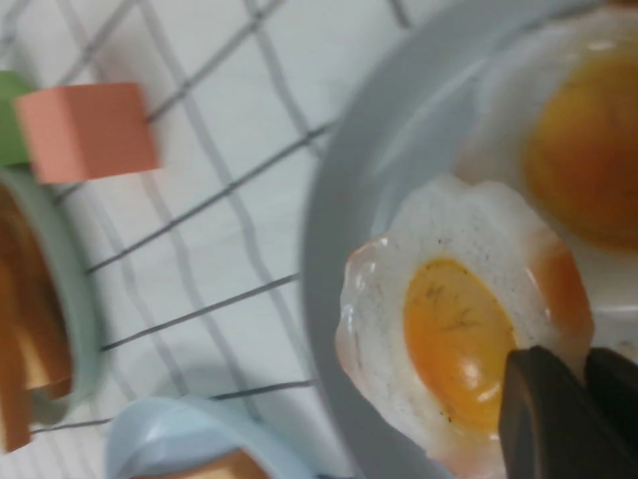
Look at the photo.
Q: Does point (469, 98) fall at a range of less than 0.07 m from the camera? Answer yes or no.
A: no
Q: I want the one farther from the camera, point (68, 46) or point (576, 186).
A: point (68, 46)
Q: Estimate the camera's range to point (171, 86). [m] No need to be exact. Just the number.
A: 0.23
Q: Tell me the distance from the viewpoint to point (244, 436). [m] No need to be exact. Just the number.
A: 0.24
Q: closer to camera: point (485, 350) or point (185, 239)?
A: point (485, 350)
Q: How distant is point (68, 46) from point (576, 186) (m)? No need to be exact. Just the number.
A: 0.23
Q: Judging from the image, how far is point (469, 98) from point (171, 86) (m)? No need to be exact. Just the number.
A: 0.13
